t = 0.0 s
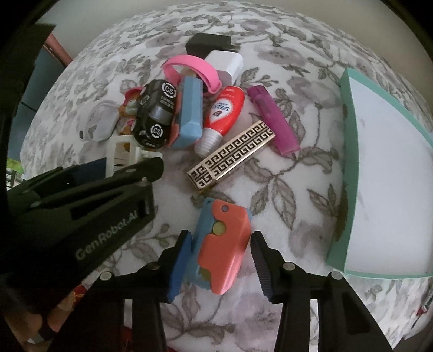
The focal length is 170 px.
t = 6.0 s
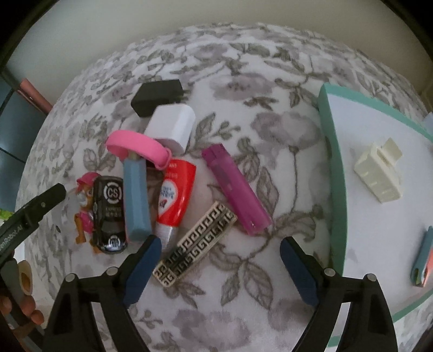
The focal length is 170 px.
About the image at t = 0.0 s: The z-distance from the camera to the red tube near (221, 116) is 0.133 metres.
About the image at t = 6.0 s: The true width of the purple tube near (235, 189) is 0.021 metres.
